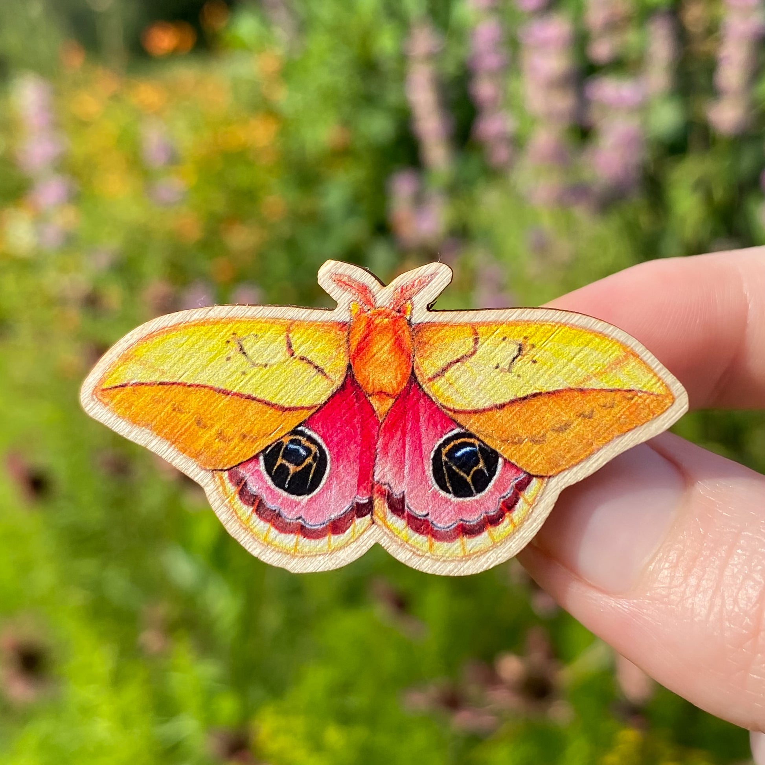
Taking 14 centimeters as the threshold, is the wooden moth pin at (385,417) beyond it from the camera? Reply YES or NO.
NO.
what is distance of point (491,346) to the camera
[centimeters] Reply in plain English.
Seen from the camera, point (491,346) lies at a depth of 7.6 centimeters.
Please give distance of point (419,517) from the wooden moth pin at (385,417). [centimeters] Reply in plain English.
As the crow flies, point (419,517) to the wooden moth pin at (385,417) is 0.9 centimeters.
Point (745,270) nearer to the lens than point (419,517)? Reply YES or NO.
NO.
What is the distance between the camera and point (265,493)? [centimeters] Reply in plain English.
The picture puts point (265,493) at a depth of 7.8 centimeters.
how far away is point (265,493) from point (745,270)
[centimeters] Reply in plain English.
distance from point (745,270) to point (265,493) is roughly 6.8 centimeters
